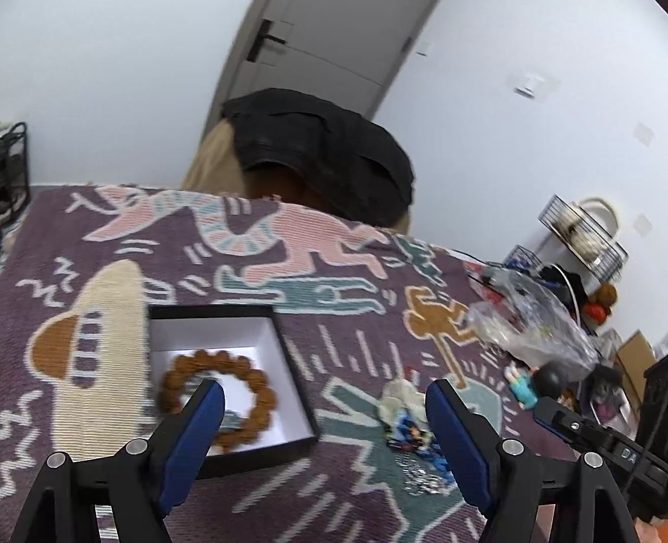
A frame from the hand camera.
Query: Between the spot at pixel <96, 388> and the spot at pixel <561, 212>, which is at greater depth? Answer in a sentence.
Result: Comparing the spot at pixel <96, 388> with the spot at pixel <561, 212>, the object at greater depth is the spot at pixel <561, 212>.
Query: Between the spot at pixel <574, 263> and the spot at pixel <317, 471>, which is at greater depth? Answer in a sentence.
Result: Comparing the spot at pixel <574, 263> with the spot at pixel <317, 471>, the object at greater depth is the spot at pixel <574, 263>.
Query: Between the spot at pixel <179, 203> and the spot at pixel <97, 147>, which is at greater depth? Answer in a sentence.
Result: Comparing the spot at pixel <179, 203> with the spot at pixel <97, 147>, the object at greater depth is the spot at pixel <97, 147>.
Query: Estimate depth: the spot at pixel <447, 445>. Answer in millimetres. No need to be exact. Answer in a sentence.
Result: The spot at pixel <447, 445> has a depth from the camera of 88 mm.
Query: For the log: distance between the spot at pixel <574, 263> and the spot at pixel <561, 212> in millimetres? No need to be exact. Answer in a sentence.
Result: The direct distance between the spot at pixel <574, 263> and the spot at pixel <561, 212> works out to 170 mm.
